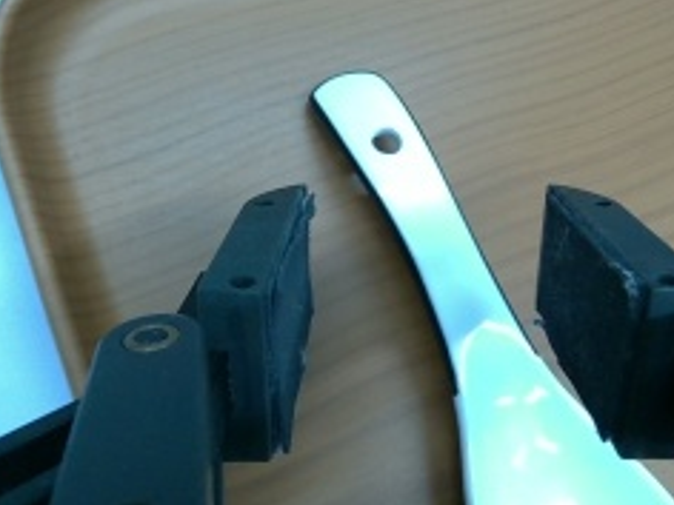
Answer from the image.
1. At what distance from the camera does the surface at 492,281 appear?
111 millimeters
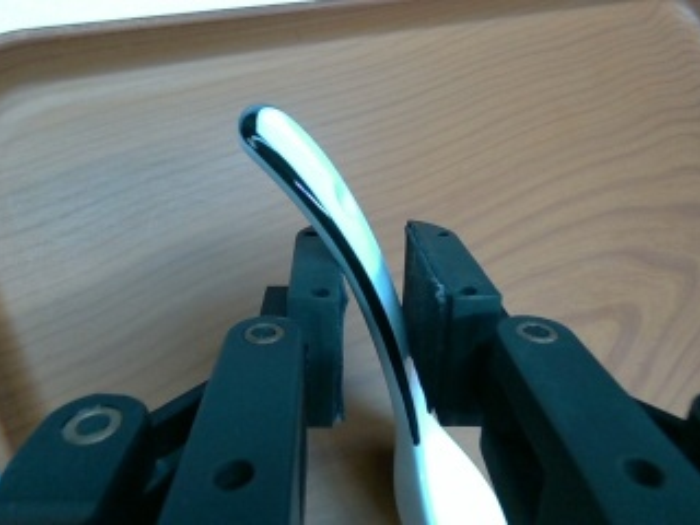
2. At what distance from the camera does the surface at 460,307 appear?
77 millimeters
